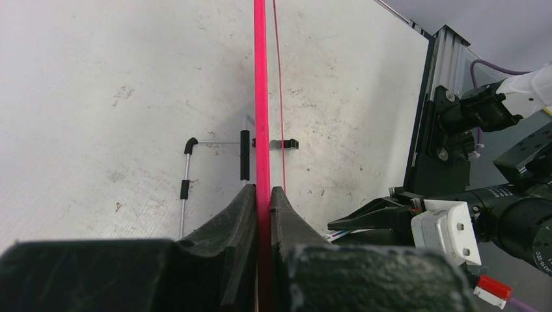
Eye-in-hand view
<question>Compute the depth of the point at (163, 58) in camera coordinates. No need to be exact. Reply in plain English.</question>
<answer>Maybe 426 mm.</answer>
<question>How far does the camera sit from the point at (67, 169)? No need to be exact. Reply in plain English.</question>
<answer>341 mm, roughly.</answer>
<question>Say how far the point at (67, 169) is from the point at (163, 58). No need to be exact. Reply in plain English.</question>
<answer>205 mm or so.</answer>
